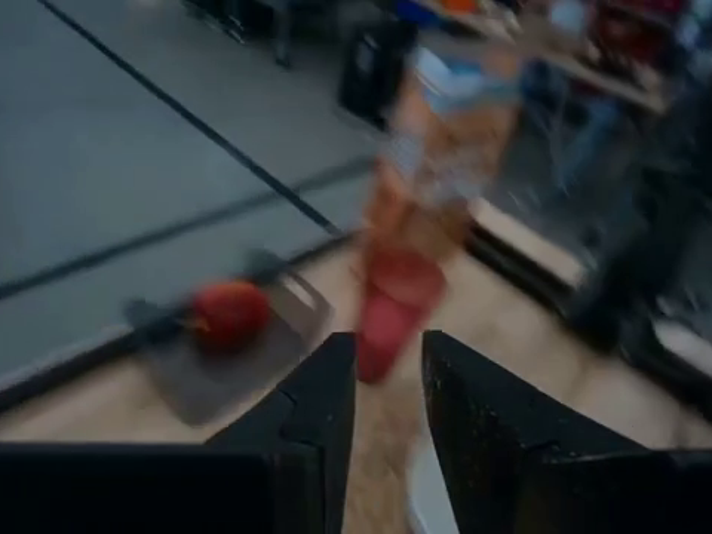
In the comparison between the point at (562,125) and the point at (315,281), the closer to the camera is the point at (315,281).
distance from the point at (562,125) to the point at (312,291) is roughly 357.9 cm
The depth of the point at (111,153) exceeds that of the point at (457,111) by 183.0 cm.
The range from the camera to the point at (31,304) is 158.7 cm.
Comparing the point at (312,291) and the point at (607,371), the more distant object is the point at (607,371).
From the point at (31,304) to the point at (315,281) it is 136.1 cm.
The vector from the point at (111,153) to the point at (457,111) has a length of 230.7 cm.
